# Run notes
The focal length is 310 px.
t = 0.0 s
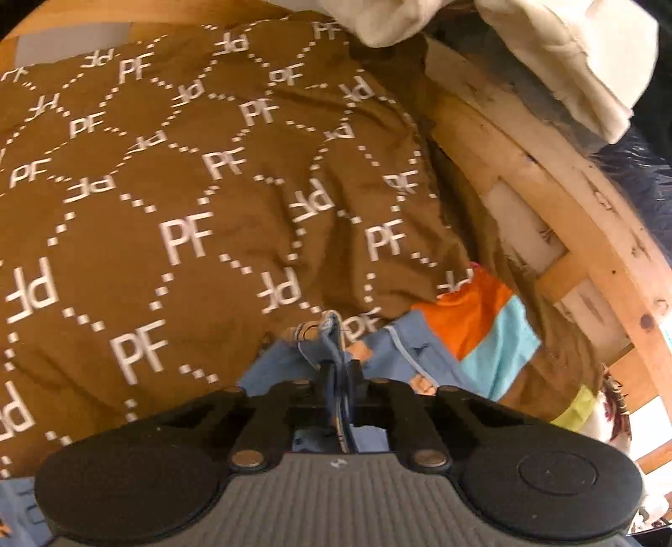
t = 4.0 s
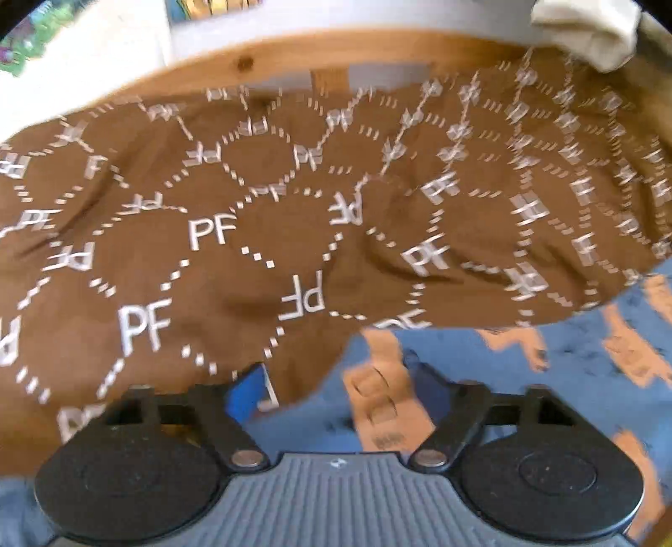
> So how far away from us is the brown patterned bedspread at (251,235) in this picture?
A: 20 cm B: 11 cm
A
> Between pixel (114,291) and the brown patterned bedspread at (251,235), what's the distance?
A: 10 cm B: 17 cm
A
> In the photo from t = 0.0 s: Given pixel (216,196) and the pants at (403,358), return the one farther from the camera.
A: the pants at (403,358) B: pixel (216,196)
A
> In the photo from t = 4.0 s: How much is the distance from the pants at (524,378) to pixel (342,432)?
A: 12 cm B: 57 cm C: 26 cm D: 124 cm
A
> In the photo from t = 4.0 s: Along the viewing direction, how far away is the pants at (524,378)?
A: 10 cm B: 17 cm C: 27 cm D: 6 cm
B
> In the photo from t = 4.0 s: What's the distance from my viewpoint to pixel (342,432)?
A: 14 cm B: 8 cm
A
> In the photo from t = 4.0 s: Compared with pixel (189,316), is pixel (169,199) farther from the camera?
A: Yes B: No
A
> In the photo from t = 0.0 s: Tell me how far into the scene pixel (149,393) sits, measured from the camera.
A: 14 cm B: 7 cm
A
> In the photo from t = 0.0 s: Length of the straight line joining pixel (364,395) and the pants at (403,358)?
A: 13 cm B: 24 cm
A
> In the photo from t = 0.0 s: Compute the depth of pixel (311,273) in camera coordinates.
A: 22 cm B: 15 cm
A
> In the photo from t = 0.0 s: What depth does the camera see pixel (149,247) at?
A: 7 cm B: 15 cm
B
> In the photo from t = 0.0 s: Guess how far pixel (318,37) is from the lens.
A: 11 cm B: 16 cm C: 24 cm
C
